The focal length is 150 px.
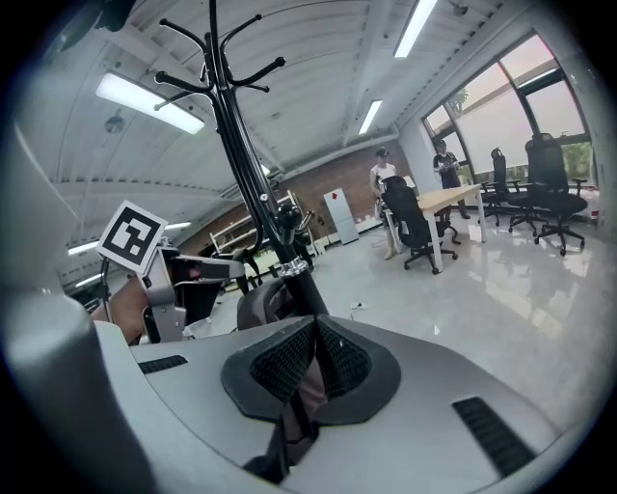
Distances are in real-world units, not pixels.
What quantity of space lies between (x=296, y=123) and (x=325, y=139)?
1239 millimetres

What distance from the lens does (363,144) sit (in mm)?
3600

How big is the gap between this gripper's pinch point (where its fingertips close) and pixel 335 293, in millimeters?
1878

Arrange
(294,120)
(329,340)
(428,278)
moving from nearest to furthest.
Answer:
(329,340), (428,278), (294,120)

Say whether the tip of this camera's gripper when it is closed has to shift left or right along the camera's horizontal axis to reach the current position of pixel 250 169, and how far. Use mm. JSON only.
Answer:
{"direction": "left", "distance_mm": 92}

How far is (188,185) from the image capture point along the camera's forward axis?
248.4 cm

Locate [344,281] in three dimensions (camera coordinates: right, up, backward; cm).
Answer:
(45.2, -52.6, -209.9)

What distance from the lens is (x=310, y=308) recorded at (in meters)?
0.249

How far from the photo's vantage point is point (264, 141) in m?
2.438

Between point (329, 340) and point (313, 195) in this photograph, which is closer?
point (329, 340)

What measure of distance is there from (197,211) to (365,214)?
508.9 cm

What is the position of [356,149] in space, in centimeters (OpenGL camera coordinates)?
(121.8, 279.8, -369.1)

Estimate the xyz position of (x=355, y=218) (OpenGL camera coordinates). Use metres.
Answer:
(1.207, 0.797, -4.155)

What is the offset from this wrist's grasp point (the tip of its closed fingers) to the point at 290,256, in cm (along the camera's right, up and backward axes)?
(-3.2, 3.6, -13.4)

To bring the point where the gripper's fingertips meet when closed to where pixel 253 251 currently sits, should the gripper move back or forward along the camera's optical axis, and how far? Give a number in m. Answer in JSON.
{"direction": "forward", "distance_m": 0.135}

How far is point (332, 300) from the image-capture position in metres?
1.763

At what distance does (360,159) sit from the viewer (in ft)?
12.595

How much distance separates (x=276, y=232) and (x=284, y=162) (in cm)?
422.2

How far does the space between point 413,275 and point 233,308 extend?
3239 mm

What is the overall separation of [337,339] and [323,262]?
3235mm

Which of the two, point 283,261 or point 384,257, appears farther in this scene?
point 384,257

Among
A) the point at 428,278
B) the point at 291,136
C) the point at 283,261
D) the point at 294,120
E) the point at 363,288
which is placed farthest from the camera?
the point at 291,136

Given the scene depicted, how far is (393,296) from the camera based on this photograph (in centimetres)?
132.9

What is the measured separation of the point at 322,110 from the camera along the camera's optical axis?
2.124 metres

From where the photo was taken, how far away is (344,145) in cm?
359.4

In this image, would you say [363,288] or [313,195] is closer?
[363,288]

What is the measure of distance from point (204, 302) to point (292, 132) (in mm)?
3359
